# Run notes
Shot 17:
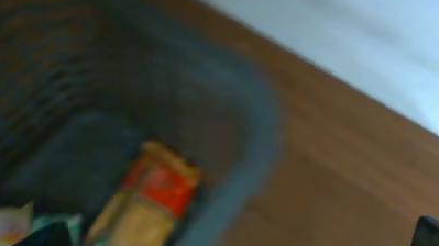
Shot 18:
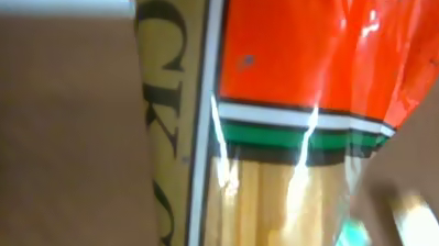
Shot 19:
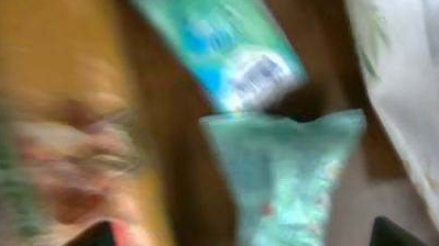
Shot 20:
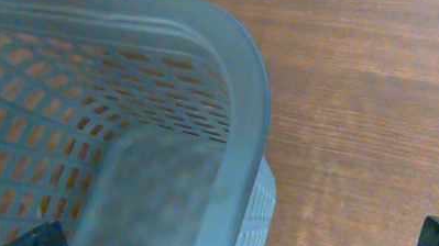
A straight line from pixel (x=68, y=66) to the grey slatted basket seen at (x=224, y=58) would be 22.9 centimeters long.
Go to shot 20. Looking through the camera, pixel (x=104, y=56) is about 27.8 centimeters away.
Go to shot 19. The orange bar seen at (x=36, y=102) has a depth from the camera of 16.5 centimeters.
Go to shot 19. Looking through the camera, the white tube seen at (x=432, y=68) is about 16.9 centimeters away.
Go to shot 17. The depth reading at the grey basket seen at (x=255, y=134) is 24.6 centimeters.
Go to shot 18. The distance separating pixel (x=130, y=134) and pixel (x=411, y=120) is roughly 46.0 centimeters.
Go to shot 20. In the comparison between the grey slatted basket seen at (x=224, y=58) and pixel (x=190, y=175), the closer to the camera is the grey slatted basket seen at (x=224, y=58).
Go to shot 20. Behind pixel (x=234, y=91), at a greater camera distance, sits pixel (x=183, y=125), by 26.1 centimeters.
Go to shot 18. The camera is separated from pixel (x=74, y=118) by 52.8 centimeters.
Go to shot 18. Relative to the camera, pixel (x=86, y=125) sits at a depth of 52.6 centimeters.
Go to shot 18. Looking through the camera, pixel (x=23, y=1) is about 58.3 centimeters away.
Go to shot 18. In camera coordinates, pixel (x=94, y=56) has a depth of 56.8 centimeters.
